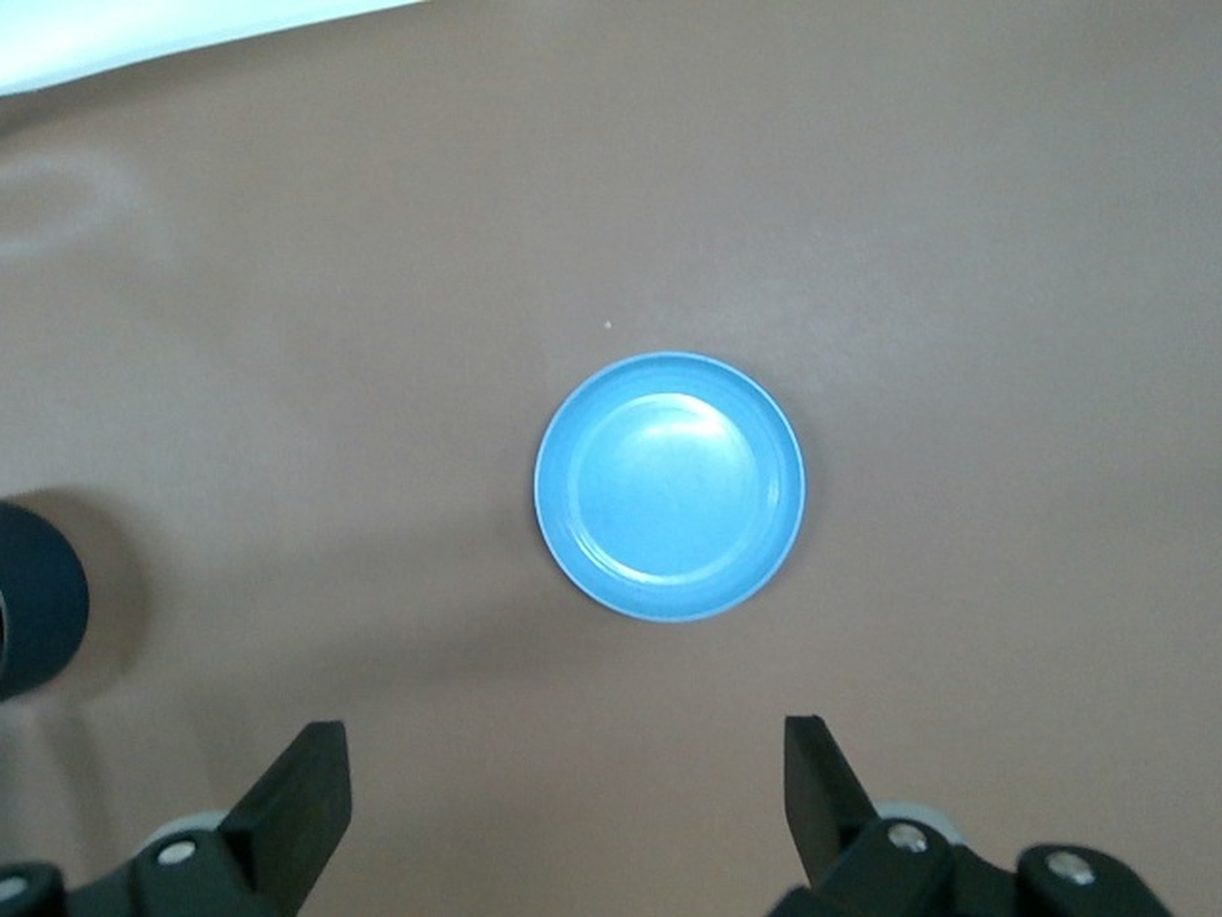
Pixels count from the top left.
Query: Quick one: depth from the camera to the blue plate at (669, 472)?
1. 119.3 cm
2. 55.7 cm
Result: 2
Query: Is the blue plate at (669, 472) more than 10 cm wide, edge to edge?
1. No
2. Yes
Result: 2
